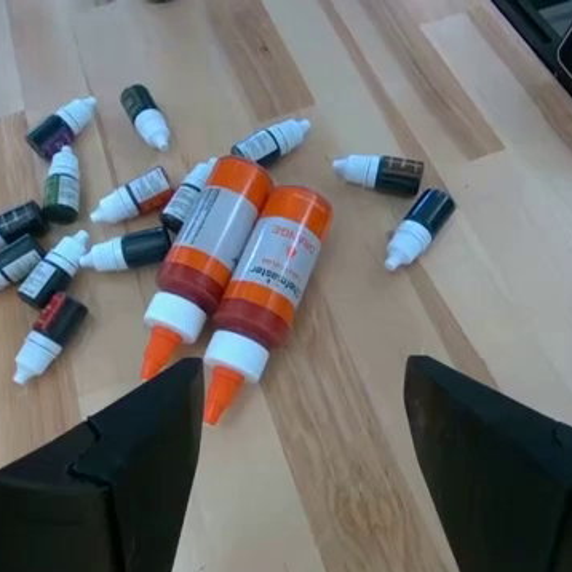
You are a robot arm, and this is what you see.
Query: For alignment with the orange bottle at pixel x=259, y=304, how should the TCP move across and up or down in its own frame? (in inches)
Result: 0.4 inches to the left, 1.1 inches down.
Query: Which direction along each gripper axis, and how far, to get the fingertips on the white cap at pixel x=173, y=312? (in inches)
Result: 2.0 inches to the left, 1.3 inches down, 4.9 inches forward.
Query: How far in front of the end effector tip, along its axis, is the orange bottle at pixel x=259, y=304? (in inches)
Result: Around 4.7 inches.
